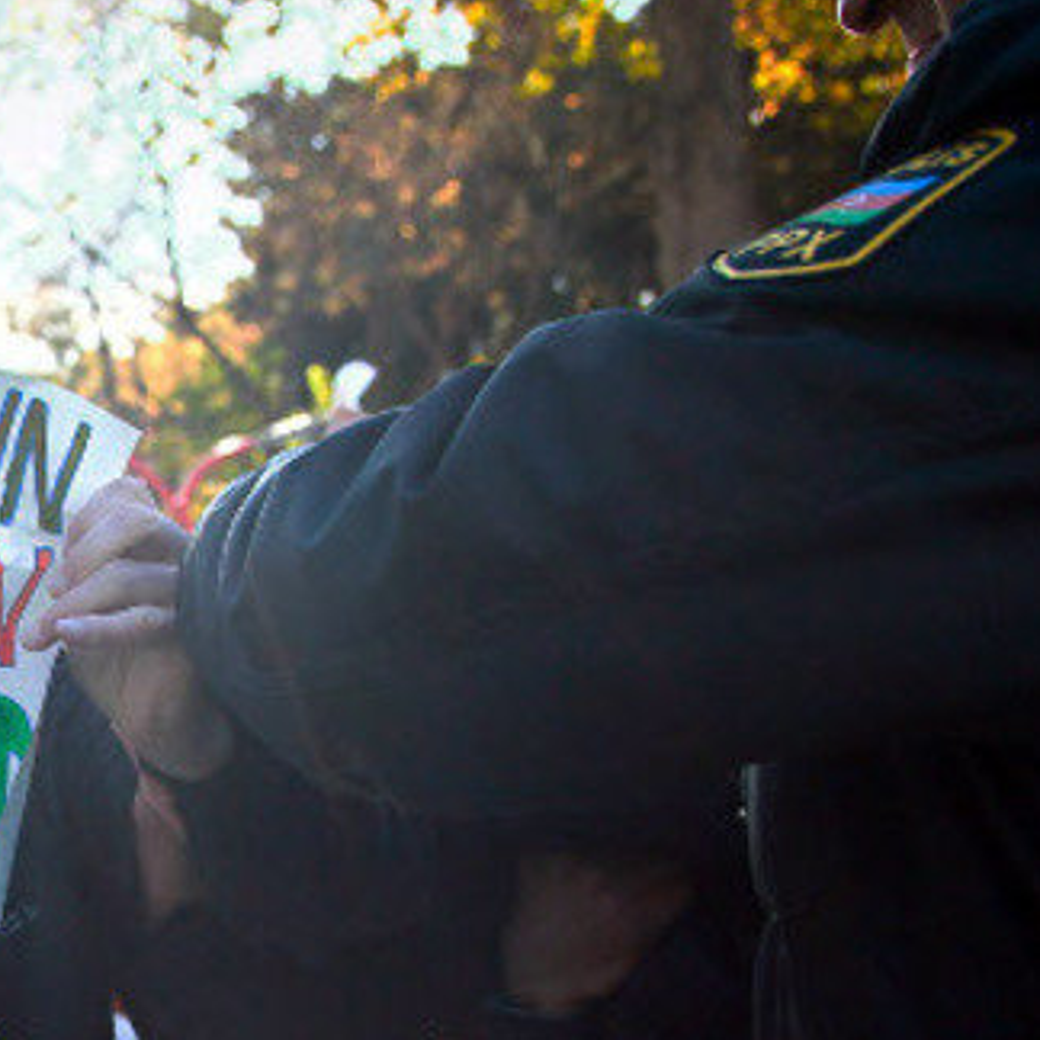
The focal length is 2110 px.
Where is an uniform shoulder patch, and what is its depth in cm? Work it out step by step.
Pixel: (865, 213)
Opposite edges: (727, 277), (1015, 136)
Apparent size = sqrt((1015 - 727)**2 + (277 - 136)**2) = 321 px
Physical size ~ 10.9 cm
Depth = focal length * physical size / apparent size = 2110 * 10.9 / 321 = 71.6 cm
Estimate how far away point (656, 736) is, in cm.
72.2
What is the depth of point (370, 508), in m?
0.75
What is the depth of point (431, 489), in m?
0.73
